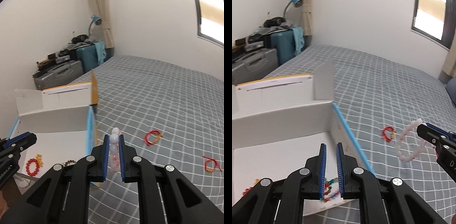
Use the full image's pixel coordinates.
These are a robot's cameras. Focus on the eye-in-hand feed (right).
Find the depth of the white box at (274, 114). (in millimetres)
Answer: 266 millimetres
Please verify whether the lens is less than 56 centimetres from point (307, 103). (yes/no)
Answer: yes
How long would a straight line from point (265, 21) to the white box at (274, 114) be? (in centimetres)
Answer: 97.4 centimetres
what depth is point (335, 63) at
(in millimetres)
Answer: 929 millimetres
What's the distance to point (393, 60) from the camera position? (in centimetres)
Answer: 112.1 centimetres
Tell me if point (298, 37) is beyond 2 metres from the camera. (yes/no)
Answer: no
